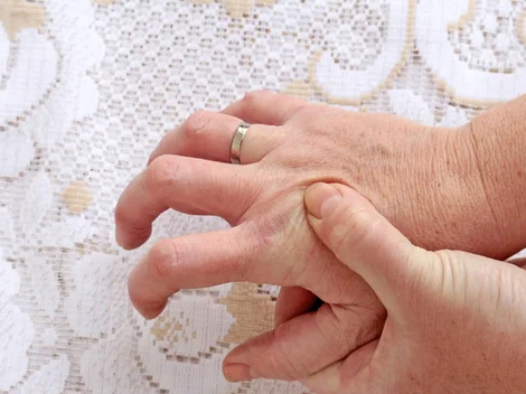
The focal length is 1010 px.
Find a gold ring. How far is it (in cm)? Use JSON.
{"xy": [237, 143], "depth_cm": 45.1}
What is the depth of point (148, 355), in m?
0.475
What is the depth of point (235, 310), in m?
0.480
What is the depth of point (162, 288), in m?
0.432
